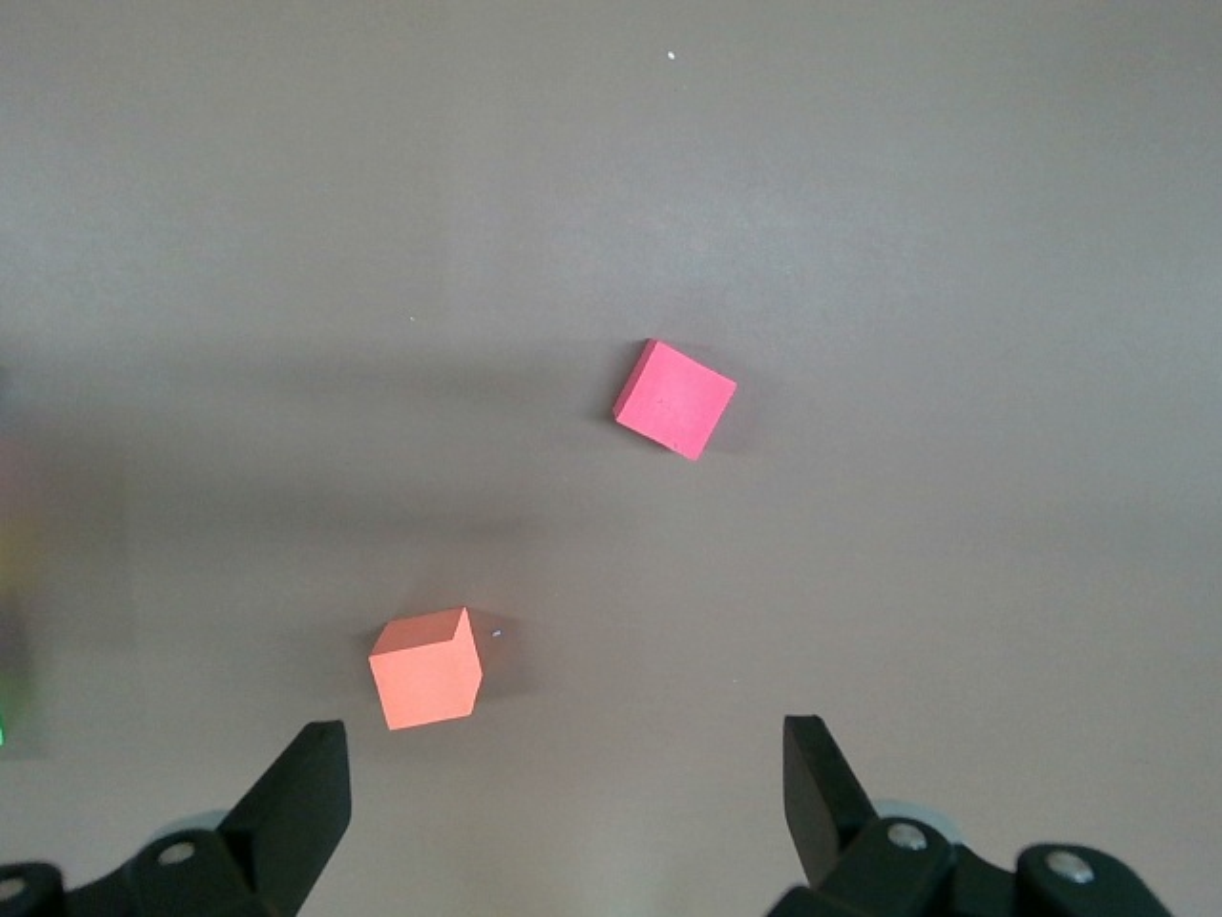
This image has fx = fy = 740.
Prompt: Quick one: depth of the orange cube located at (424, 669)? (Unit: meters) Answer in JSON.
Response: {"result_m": 0.521}

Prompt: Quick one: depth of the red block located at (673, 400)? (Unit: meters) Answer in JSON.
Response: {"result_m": 0.493}

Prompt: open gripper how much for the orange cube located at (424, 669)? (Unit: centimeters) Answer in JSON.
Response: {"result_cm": 8.3}

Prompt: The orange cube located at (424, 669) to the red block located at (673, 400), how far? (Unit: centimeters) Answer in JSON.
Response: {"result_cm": 25.7}

